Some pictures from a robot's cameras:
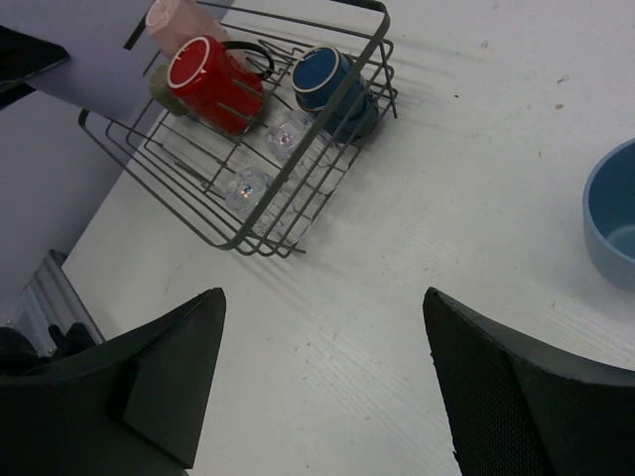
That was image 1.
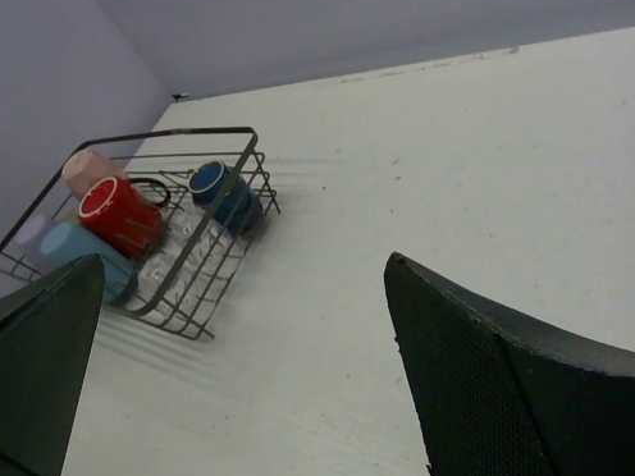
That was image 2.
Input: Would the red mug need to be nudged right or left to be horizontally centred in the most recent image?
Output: right
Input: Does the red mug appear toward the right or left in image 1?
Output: left
